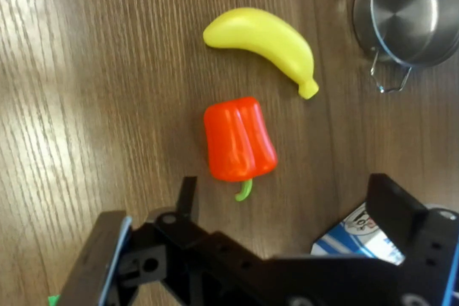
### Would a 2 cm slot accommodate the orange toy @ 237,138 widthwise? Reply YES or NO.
NO

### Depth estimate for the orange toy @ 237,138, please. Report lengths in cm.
Roughly 22.0 cm

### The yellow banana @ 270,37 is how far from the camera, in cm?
Roughly 21.7 cm

